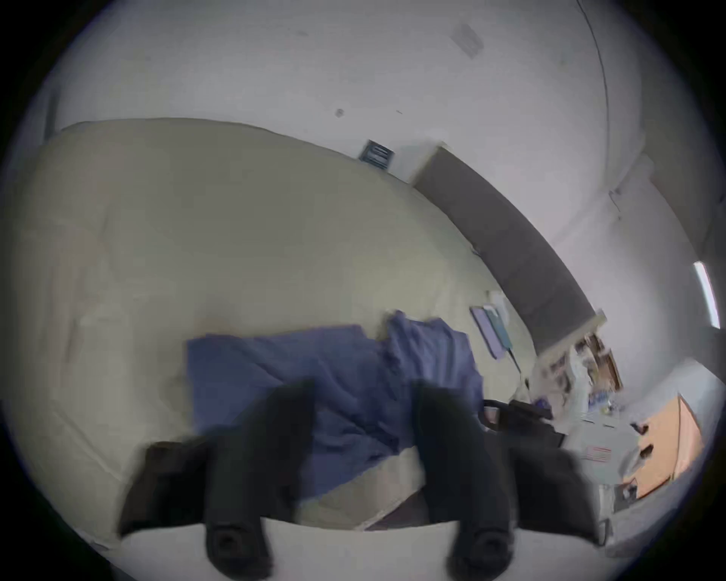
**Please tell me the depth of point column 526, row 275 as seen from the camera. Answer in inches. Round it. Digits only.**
27

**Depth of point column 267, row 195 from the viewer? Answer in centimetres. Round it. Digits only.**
38

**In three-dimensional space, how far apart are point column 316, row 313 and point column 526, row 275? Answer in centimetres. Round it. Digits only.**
80

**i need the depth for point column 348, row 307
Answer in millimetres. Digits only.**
326

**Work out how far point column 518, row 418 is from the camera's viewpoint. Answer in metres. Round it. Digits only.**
0.18

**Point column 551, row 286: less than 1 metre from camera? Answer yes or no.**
Yes.

